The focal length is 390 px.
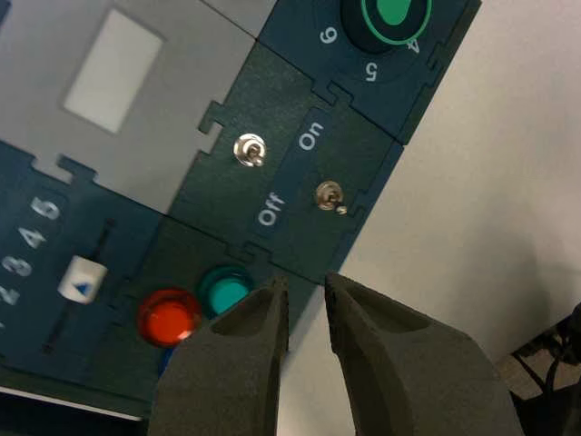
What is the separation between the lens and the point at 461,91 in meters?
0.35

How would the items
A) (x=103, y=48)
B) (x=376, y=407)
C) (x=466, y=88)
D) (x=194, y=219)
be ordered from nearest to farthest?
(x=376, y=407), (x=103, y=48), (x=194, y=219), (x=466, y=88)

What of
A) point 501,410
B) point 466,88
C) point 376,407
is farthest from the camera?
point 466,88

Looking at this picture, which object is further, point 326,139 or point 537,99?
point 537,99

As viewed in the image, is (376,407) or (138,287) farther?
(138,287)

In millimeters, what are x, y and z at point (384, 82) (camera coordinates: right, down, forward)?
(53, -78, 226)

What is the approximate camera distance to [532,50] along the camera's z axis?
14.66 inches

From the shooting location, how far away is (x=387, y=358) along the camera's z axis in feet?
0.27

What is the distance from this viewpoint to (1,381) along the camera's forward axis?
184 millimetres

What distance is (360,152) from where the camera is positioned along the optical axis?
23.0 cm

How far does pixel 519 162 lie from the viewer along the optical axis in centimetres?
39.7

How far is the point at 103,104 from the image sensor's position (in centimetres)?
17.6

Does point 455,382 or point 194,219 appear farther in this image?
point 194,219

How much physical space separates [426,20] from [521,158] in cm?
25.3

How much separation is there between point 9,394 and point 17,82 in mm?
162

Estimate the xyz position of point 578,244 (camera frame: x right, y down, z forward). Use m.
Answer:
(0.333, 0.031, 0.460)

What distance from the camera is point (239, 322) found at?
0.312 feet

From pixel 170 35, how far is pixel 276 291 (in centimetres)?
13.4

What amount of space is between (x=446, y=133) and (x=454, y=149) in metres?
0.02

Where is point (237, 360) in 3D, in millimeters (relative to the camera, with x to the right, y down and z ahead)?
(-11, 28, 77)

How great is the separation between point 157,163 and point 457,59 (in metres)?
0.28

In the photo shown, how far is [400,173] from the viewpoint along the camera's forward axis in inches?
13.63

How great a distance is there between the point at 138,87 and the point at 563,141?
42.5 cm
